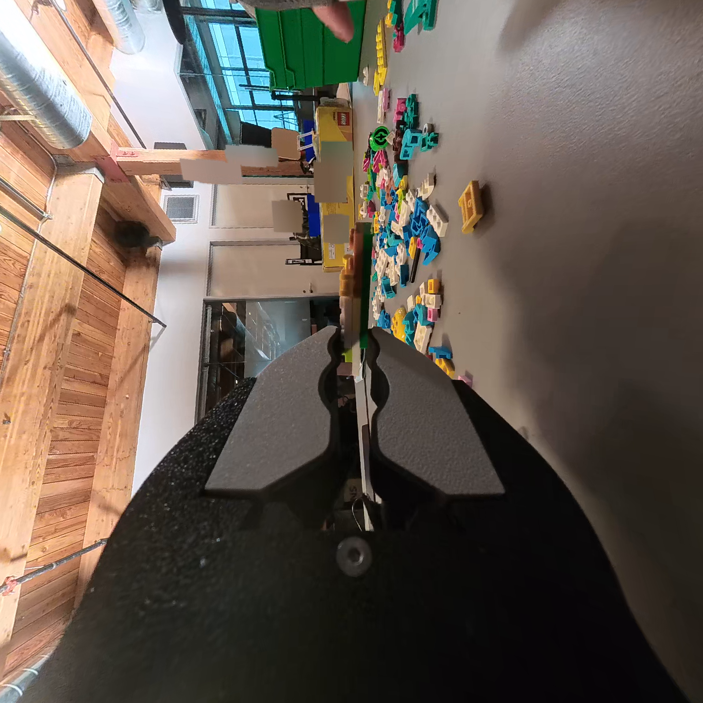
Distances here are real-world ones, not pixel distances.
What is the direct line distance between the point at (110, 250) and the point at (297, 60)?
466.5 centimeters.

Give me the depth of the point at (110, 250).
381.0 centimeters.

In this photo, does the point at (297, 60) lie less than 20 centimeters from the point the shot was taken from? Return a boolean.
False

